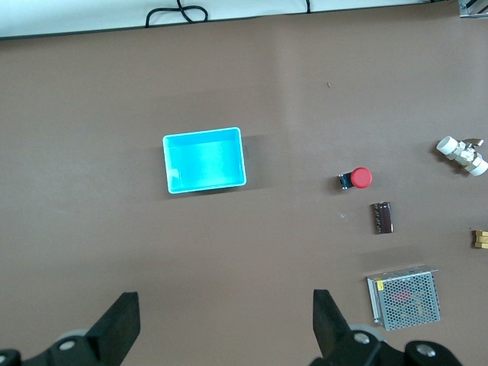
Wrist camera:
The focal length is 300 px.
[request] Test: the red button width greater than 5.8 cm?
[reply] no
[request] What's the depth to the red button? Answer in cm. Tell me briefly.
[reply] The red button sits 53.7 cm from the camera.
